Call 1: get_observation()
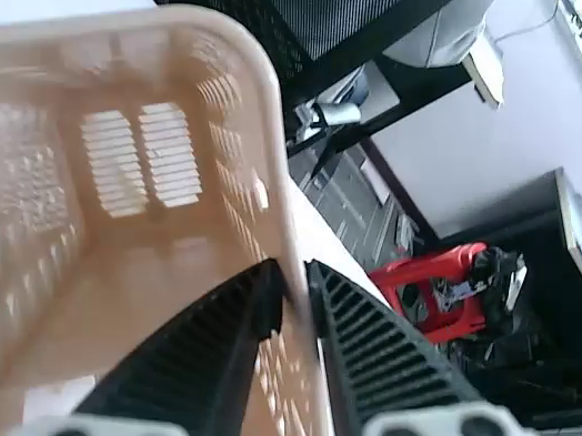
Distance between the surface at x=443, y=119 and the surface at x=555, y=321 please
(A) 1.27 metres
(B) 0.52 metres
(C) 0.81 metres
C
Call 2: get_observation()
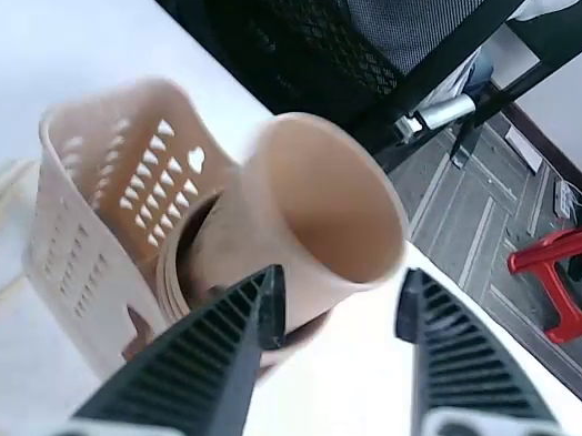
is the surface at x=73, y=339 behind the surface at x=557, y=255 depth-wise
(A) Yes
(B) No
B
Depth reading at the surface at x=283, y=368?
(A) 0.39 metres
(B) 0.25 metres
A
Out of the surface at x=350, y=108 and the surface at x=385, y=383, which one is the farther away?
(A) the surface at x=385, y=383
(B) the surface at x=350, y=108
B
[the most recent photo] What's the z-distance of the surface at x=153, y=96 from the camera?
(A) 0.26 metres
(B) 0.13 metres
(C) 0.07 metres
A
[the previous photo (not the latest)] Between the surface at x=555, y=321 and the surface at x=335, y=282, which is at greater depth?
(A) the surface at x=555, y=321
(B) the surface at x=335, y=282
A
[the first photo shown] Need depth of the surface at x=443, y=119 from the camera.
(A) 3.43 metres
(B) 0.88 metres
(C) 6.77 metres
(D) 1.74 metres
D
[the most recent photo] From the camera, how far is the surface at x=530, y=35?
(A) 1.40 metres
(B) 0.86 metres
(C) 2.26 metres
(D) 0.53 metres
A
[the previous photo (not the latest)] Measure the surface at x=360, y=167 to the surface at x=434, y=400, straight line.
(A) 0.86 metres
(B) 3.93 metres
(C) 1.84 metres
C
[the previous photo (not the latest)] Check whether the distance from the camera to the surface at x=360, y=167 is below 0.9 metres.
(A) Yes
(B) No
B
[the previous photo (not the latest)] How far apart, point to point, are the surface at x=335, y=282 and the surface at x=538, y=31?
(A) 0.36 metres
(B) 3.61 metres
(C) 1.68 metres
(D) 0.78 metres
C
